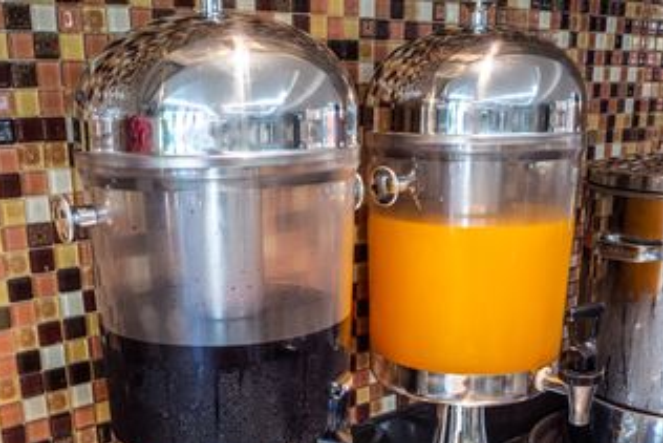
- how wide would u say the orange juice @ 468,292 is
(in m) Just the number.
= 0.174
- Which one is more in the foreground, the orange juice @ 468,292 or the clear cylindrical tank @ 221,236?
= clear cylindrical tank
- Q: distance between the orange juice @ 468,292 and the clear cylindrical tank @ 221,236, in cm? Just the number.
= 27.6
